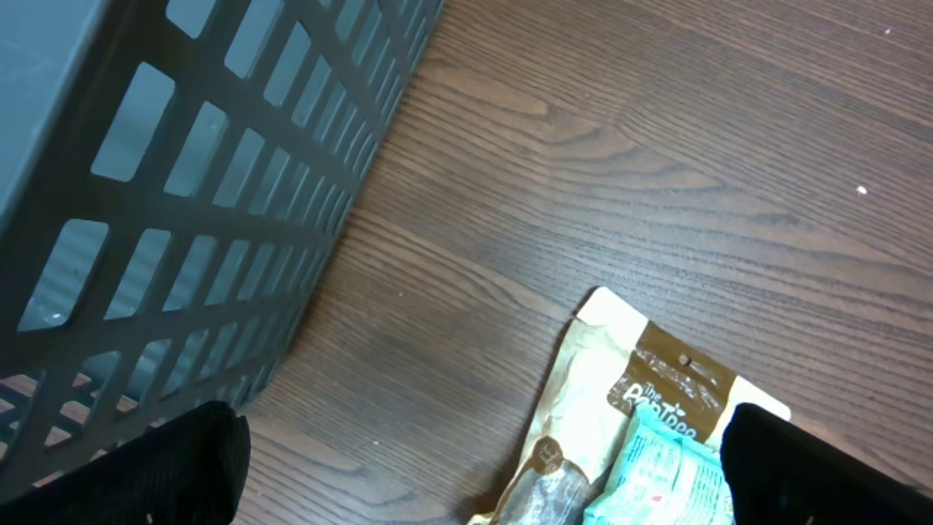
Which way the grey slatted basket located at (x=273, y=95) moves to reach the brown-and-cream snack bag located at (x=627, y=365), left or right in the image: right.
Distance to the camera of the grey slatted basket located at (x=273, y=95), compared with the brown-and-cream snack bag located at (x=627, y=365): closer.
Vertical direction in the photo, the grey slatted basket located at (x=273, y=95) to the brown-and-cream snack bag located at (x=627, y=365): down.
